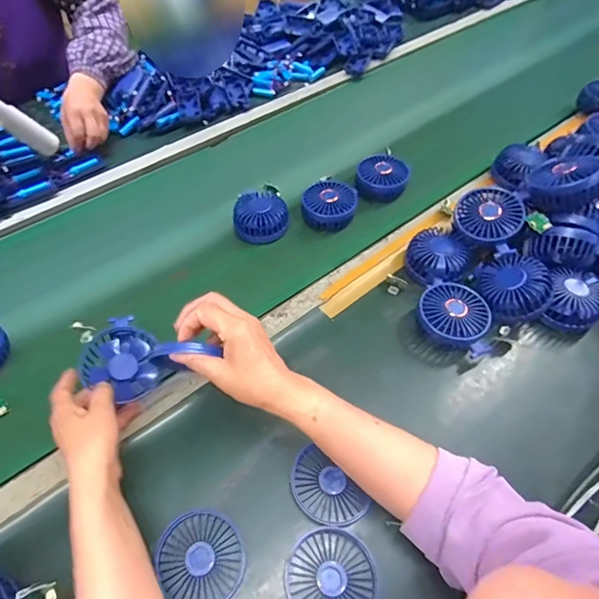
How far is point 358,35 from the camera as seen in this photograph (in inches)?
39.70

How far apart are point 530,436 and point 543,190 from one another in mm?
314

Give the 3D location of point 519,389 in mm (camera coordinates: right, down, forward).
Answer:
(264, 109, 538)

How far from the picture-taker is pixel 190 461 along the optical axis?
51.7 cm

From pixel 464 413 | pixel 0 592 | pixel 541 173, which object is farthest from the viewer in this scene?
pixel 541 173

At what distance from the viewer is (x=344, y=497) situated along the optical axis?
0.460 metres

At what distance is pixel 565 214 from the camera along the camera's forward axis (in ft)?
2.035

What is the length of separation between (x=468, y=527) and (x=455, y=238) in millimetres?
392

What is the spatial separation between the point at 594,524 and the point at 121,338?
55.3 cm

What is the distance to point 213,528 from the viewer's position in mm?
435

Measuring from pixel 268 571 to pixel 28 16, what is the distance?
1037 millimetres

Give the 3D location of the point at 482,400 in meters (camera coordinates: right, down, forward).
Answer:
(0.222, 0.125, 0.542)

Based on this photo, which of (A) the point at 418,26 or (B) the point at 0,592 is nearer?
(B) the point at 0,592

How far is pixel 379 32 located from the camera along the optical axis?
1.051m

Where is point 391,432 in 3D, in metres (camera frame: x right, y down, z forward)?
(0.087, 0.128, 0.417)

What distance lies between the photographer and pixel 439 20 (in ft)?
3.659

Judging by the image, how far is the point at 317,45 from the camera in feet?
3.271

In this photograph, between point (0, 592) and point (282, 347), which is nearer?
point (0, 592)

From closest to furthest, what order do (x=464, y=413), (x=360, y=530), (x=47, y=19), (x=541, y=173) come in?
(x=360, y=530), (x=464, y=413), (x=541, y=173), (x=47, y=19)

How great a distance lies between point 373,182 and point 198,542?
566mm

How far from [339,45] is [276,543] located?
988 mm

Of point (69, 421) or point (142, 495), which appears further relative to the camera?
point (142, 495)

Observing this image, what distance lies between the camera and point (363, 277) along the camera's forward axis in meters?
0.627
